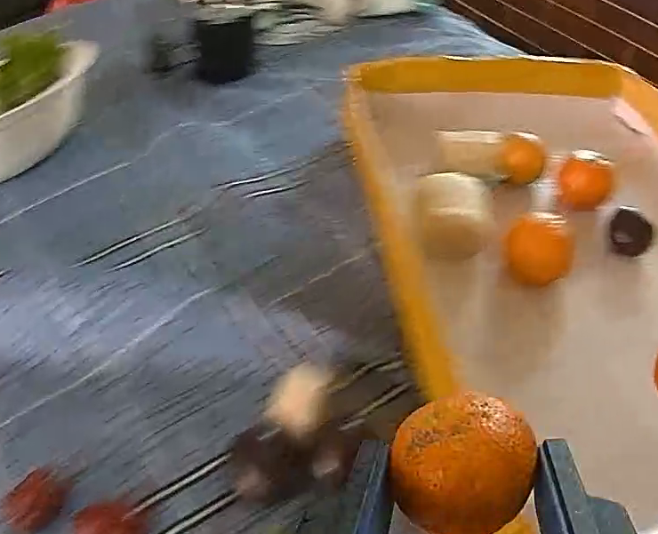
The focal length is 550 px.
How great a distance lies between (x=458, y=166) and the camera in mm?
304

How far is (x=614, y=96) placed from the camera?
1.235ft

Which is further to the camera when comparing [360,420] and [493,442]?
[360,420]

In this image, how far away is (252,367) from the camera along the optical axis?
23.5 cm

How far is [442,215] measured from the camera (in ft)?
0.838

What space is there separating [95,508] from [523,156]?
278mm

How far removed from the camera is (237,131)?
36.2 centimetres

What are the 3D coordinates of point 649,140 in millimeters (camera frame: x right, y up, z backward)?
(236, 102, -354)

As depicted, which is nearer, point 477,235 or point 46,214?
point 477,235

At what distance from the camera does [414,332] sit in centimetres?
22.3

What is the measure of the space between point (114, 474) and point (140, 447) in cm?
1.6

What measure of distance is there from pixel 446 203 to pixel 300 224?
0.083m

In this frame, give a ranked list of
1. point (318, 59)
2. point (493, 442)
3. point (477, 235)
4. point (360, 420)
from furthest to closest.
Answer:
point (318, 59)
point (477, 235)
point (360, 420)
point (493, 442)

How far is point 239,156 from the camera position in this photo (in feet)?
1.119

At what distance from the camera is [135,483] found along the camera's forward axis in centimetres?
19.7

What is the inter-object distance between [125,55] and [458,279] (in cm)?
36.5

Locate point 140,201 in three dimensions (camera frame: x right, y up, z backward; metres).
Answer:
(-0.114, 0.040, -0.314)

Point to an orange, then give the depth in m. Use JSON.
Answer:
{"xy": [465, 466], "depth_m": 0.100}
